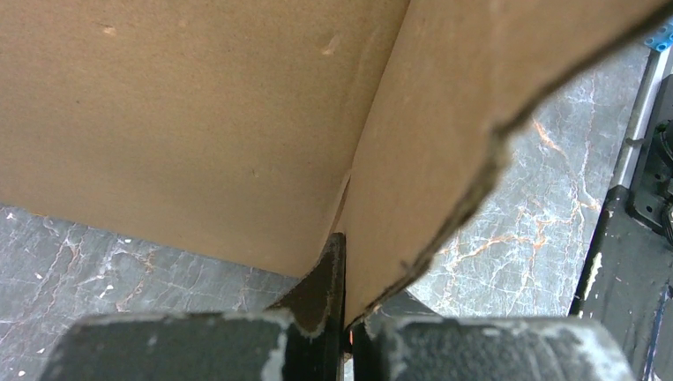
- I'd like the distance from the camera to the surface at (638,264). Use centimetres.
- 31 centimetres
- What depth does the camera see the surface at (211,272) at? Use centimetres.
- 27 centimetres
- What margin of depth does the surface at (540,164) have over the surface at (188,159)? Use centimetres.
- 15 centimetres
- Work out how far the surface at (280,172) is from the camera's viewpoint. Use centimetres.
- 18 centimetres
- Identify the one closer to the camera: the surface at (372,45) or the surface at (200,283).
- the surface at (372,45)
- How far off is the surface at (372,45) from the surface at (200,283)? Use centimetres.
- 20 centimetres
